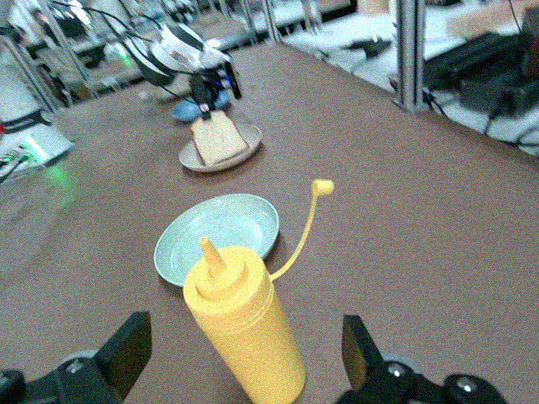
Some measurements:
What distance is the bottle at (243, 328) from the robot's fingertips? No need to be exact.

6 cm

